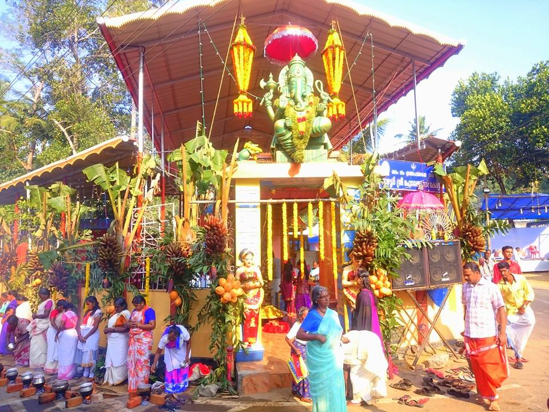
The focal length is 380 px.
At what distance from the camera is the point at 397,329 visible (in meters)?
6.94

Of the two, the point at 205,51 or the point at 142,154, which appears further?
the point at 205,51

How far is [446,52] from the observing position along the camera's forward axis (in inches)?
390

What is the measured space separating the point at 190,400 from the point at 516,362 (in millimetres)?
5528

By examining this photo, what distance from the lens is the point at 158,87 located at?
1045 cm

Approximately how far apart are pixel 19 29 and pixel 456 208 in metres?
24.9

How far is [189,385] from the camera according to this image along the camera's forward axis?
19.5ft

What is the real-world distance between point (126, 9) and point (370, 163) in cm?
1928

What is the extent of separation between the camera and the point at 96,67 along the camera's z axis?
21.8m

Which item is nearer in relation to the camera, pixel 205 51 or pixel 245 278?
pixel 245 278

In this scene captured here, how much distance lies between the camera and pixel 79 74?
2091 cm

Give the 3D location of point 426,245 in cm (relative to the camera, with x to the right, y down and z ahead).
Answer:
(263, 69, 653)

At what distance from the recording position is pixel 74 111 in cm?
1919

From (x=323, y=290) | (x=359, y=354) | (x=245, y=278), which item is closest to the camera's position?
(x=323, y=290)

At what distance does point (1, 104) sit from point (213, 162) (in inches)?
712

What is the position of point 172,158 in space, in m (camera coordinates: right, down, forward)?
(-1.84, -0.85, 6.81)

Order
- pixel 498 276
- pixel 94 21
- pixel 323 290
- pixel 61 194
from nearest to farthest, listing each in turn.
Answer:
pixel 323 290 → pixel 498 276 → pixel 61 194 → pixel 94 21

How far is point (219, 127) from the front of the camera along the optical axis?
49.4ft

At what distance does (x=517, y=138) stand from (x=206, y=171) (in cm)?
2177

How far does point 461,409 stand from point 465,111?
2314 centimetres

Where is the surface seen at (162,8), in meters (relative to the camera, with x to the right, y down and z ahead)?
(-2.33, -4.08, 7.81)

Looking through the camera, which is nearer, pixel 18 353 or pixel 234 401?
pixel 234 401

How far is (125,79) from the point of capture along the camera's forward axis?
9430 mm
